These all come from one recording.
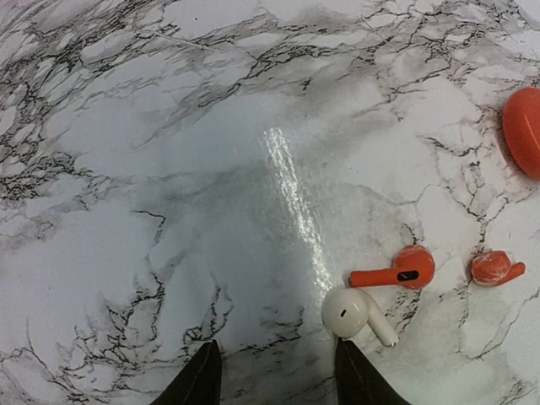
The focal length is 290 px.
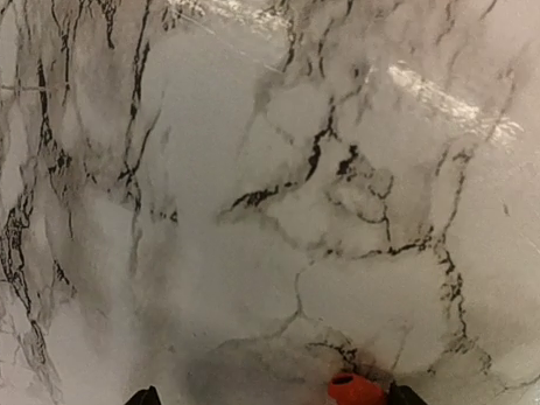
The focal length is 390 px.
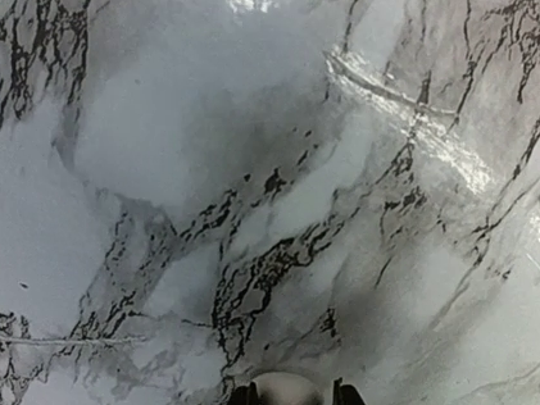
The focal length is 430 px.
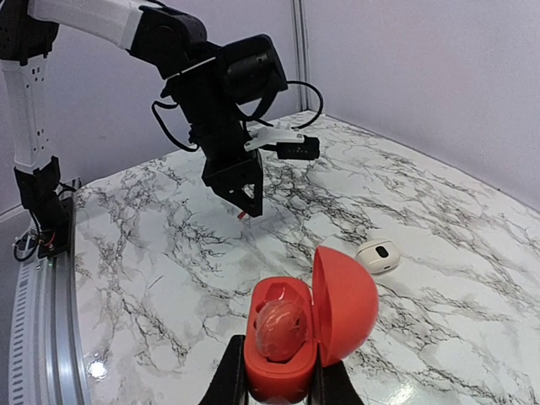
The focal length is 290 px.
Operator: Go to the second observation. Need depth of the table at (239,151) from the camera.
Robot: 0.081 m from the camera.
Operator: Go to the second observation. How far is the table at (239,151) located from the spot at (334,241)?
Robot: The distance is about 0.028 m.
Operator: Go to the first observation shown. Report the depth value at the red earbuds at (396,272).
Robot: Roughly 0.091 m.
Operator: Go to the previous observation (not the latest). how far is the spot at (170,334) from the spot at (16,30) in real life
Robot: Straight line: 0.078 m.
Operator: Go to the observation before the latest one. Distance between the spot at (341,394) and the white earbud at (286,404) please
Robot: Around 0.021 m.
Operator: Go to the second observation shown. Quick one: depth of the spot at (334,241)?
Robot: The depth is 0.084 m.
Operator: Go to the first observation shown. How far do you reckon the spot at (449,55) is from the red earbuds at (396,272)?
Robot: ~0.119 m
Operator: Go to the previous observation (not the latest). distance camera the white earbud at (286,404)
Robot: About 0.101 m from the camera.
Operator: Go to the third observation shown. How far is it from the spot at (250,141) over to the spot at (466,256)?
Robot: Looks like 0.054 m.
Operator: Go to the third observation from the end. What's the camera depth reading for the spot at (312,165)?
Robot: 0.080 m, roughly.
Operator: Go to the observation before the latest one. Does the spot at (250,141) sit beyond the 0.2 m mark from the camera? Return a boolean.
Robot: False
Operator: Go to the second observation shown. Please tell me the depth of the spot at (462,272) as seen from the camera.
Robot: About 0.082 m from the camera.
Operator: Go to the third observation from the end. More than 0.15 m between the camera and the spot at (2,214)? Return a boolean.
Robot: False
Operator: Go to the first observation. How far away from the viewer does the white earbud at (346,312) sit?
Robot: It's roughly 0.096 m from the lens.
